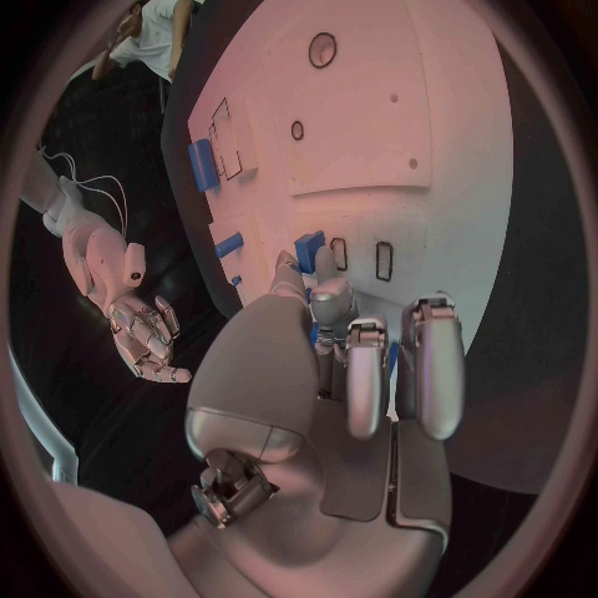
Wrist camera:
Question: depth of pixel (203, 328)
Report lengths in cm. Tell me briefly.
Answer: The depth is 107.8 centimetres.

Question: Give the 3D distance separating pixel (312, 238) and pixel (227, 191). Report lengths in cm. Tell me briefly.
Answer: Approximately 16.7 centimetres.

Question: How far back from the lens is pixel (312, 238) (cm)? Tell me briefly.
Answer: 13.1 centimetres or so.

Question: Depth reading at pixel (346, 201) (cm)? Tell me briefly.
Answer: About 11.8 centimetres.

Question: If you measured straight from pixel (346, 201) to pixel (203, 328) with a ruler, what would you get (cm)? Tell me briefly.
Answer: They're about 121.9 centimetres apart.

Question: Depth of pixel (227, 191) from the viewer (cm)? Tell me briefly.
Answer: Approximately 21.4 centimetres.

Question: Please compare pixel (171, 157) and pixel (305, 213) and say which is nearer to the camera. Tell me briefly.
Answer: The closer one is pixel (305, 213).

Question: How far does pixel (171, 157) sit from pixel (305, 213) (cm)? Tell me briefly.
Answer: They're about 46.9 centimetres apart.

